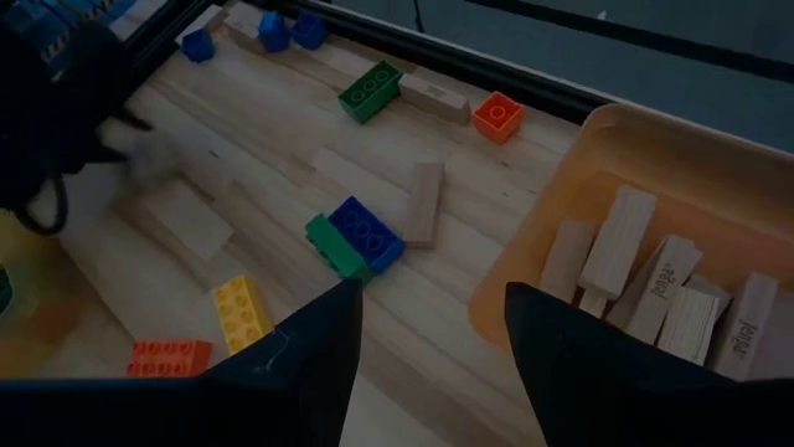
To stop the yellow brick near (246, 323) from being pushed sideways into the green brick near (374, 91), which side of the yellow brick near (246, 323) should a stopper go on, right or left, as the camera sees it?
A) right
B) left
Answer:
A) right
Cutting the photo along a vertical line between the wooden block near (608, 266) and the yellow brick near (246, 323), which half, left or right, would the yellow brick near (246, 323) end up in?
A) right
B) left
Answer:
B) left
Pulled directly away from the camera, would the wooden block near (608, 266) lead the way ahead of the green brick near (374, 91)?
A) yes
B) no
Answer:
B) no
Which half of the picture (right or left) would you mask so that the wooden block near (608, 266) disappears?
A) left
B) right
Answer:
B) right
